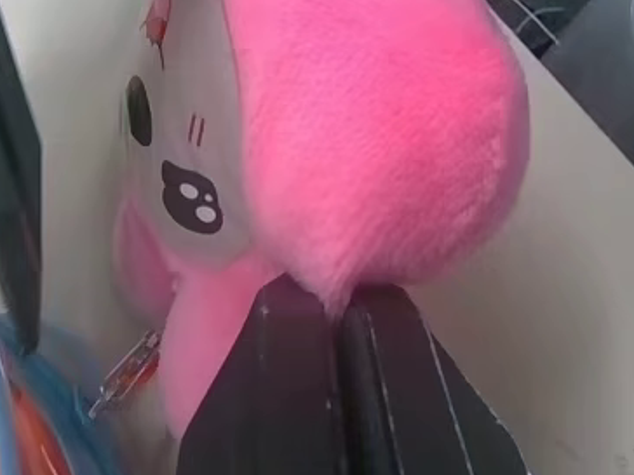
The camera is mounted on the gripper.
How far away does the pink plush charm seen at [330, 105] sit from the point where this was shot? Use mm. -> I'd say 85 mm.
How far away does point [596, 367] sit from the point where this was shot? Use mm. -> I'd say 164 mm.
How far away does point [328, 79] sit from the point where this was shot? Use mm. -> I'd say 87 mm.
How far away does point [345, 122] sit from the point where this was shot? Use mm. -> I'd say 83 mm.
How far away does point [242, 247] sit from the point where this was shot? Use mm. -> I'd say 104 mm.
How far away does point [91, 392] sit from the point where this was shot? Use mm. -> I'd say 171 mm.
